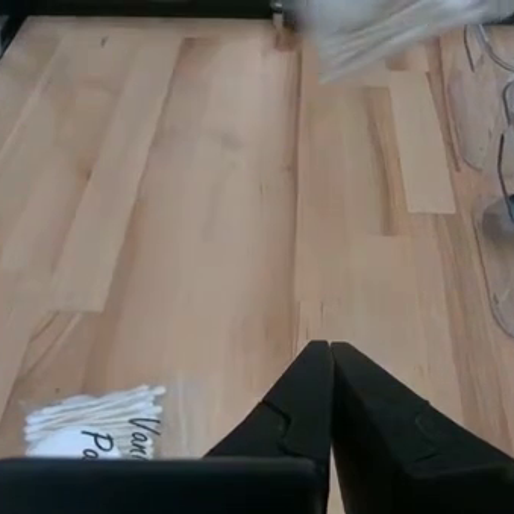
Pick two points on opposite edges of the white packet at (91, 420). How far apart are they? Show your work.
Real size ≈ 8.0 cm
Edges: (26, 420), (161, 422)
Size in the image = √((161 - 26)² + (422 - 420)²) = 135 px
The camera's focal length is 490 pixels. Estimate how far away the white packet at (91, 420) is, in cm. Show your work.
Distance = focal length × real size / size in the image = 490 × 8.0 / 135 = 29.0 cm
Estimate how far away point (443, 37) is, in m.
0.568
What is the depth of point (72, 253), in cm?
38.4
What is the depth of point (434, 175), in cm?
43.7
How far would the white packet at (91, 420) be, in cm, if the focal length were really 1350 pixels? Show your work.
Distance = focal length × real size / size in the image = 1350 × 8.0 / 135 = 80.0 cm
